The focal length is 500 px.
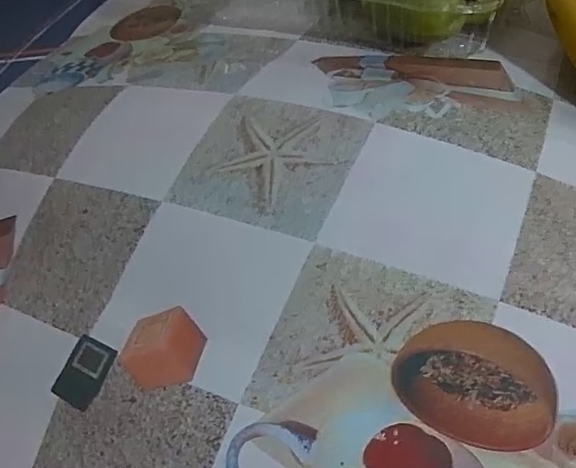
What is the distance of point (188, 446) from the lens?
0.476ft

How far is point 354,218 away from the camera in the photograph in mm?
181

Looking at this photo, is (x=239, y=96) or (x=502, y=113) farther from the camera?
(x=239, y=96)

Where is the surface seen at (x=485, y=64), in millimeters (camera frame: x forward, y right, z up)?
(233, 93, 92)

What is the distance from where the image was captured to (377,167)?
0.634 feet

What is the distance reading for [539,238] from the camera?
0.542 feet

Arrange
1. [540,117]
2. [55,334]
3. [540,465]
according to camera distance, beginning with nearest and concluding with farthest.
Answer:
1. [540,465]
2. [55,334]
3. [540,117]

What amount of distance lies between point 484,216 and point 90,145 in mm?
181

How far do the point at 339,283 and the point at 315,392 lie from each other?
0.04m

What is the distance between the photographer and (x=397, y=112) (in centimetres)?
21.1

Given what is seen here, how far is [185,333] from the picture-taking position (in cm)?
16.8

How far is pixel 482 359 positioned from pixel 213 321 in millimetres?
90

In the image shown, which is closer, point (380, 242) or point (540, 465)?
point (540, 465)

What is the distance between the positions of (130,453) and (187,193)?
102mm

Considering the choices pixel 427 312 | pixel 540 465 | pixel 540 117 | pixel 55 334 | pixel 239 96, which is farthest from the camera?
pixel 239 96

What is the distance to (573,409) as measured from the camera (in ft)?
0.42

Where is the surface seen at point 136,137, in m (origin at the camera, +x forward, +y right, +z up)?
(0.228, -0.071, 0.048)

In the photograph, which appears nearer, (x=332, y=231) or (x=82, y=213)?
(x=332, y=231)

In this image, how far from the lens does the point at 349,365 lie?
0.15 m

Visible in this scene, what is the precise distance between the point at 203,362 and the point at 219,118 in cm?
11.3

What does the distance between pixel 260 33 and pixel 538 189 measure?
175 millimetres

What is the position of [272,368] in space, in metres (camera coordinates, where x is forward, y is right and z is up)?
(0.155, -0.005, -0.042)

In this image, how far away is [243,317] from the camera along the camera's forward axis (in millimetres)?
167
